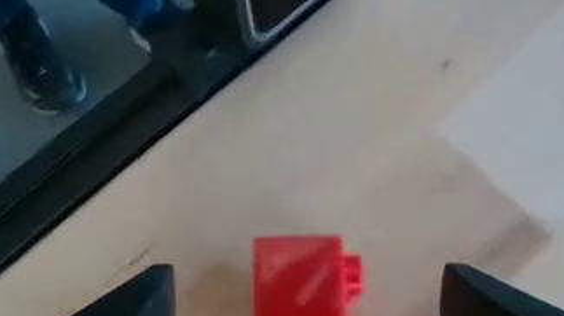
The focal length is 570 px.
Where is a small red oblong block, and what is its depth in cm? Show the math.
Pixel: (306, 313)
Edges: (254, 313), (350, 313)
Apparent size = 350 - 254 = 96 px
Actual size ~ 2.1 cm
Depth = focal length * actual size / apparent size = 570 * 2.1 / 96 = 12.5 cm
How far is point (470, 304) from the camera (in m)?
0.09
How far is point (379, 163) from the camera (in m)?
0.16
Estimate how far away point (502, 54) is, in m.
0.17
